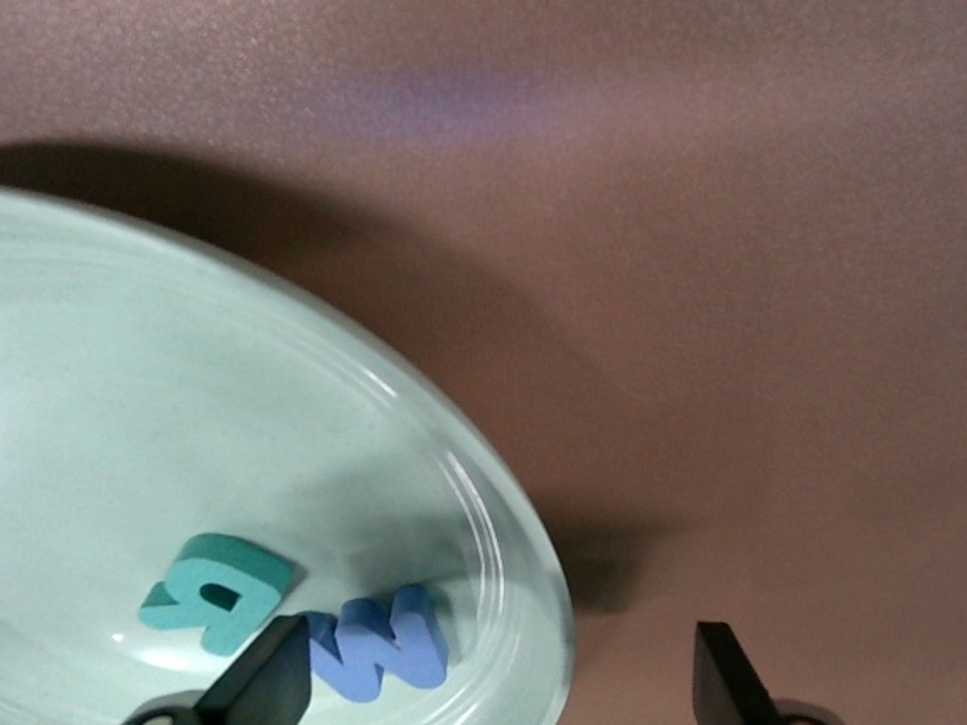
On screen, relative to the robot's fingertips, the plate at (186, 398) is higher.
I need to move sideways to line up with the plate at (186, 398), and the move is 63 mm left.
